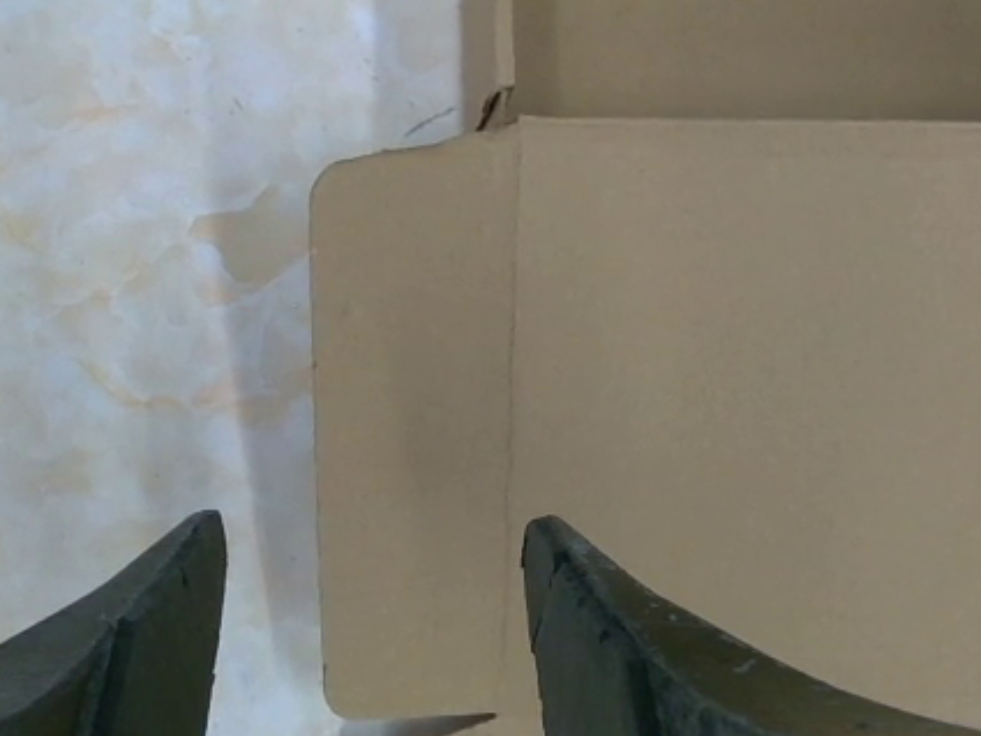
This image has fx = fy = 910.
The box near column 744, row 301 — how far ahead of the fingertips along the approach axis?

10.9 centimetres

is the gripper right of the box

no

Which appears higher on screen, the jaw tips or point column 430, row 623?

the jaw tips

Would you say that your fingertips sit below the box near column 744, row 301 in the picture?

yes

